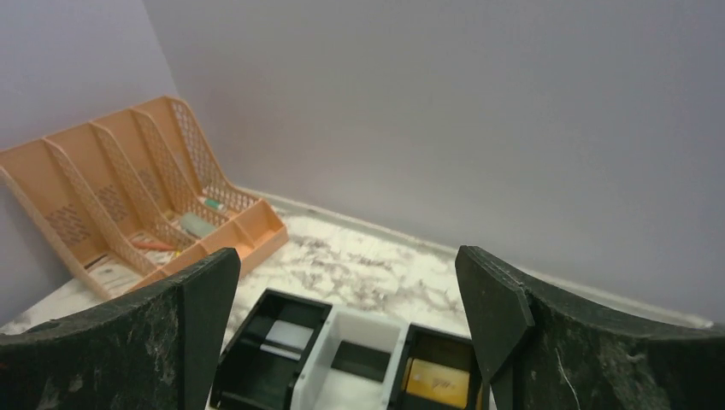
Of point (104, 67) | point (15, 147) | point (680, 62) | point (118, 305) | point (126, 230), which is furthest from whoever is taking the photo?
point (126, 230)

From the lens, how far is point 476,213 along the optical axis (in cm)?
70.7

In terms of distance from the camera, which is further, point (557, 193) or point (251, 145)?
point (251, 145)

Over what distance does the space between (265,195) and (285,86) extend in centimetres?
32.0

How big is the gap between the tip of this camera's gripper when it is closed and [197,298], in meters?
0.06

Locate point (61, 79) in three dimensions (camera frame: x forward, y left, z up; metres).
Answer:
(0.692, 0.573, 0.241)

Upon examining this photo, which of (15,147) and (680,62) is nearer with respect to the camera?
(680,62)

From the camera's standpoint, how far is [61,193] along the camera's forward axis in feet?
2.29

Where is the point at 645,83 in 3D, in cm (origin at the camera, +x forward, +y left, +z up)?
(47.1, -36.1, 16.0)

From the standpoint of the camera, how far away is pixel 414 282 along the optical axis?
0.71 metres

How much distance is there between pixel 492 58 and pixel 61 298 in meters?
0.89

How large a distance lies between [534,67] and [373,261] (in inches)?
17.68

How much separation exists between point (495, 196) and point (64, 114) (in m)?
0.83

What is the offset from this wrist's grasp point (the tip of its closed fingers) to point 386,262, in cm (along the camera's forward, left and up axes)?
(60.6, -4.9, -9.4)

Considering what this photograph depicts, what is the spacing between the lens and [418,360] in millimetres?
567

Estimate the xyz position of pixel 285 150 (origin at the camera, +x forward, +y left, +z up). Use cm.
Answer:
(85.0, 18.2, 13.0)

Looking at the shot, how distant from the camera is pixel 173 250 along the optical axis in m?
0.78

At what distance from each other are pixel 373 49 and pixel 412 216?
342mm

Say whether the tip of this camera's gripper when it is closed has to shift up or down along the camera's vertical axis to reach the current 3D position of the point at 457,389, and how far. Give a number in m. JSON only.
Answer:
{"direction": "down", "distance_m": 0.245}

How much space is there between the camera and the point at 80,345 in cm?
6.4

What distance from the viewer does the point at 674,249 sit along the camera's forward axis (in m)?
0.57

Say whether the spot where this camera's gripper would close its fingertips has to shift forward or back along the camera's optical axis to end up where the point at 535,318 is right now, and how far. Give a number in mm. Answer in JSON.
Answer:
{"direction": "back", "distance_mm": 64}

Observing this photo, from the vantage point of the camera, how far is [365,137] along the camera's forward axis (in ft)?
2.37

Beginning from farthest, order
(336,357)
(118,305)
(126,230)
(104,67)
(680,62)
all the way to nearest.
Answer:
(126,230) > (104,67) > (336,357) > (680,62) > (118,305)

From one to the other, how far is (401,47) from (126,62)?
0.61 metres

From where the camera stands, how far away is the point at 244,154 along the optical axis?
0.93 m
